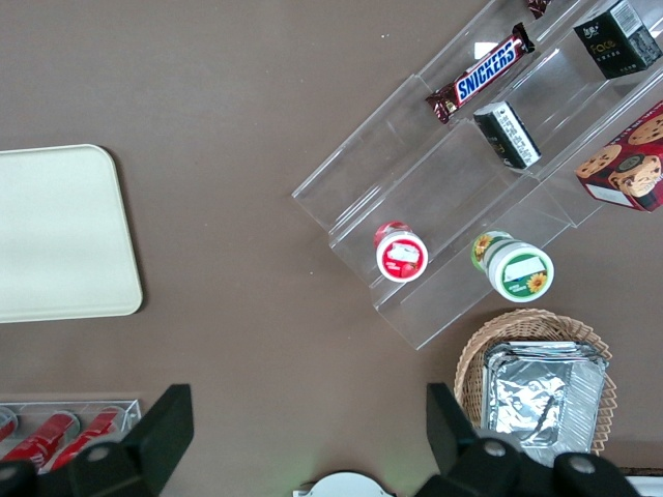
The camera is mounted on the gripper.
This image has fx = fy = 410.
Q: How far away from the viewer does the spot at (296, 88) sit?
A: 553 mm
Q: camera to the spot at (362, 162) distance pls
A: 577 mm
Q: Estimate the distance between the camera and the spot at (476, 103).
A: 540 mm
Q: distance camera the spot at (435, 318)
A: 586 mm
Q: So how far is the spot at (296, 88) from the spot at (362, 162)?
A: 132 mm
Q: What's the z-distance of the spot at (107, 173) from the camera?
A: 586 mm
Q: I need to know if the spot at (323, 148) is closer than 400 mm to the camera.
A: no
